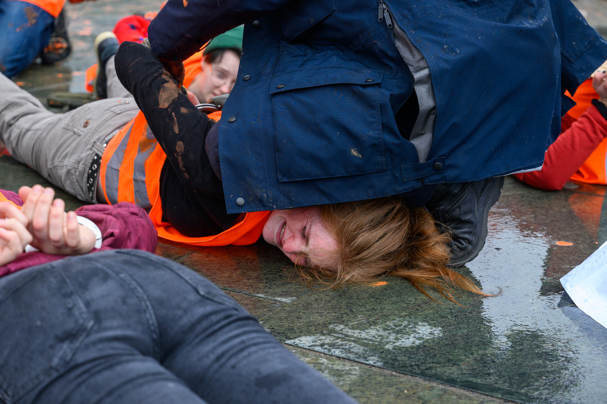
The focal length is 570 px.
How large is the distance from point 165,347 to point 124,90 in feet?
8.62

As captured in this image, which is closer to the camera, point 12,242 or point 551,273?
point 12,242

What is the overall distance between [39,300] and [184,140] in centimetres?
108

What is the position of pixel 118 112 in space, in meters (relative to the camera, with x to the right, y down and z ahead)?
(-0.95, -0.46, 2.91)

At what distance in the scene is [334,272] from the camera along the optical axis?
2.17 m

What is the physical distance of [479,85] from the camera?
1865 mm

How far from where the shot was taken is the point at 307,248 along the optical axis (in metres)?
2.13

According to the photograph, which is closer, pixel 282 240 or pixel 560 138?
pixel 282 240

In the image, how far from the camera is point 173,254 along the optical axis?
2.36 m

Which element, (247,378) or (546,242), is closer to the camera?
(247,378)

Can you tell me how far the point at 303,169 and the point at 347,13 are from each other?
58cm

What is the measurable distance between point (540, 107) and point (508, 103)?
158 mm

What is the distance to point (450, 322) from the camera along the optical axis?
1854 millimetres

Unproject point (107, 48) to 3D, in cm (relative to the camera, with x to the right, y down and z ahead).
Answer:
(-126, -99, 367)

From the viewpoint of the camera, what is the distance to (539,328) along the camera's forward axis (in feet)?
6.02

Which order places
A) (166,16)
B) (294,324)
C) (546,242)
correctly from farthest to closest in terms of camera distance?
1. (546,242)
2. (166,16)
3. (294,324)

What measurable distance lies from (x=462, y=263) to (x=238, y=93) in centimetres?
109

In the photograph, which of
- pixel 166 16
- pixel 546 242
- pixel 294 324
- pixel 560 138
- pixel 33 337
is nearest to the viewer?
pixel 33 337

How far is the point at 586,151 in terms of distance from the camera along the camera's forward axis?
3.23 meters

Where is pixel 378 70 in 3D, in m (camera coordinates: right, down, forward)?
(0.25, -0.45, 1.93)

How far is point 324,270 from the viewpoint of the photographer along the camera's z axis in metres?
2.16

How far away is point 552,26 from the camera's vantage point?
1.99 m

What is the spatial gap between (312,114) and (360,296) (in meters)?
0.67
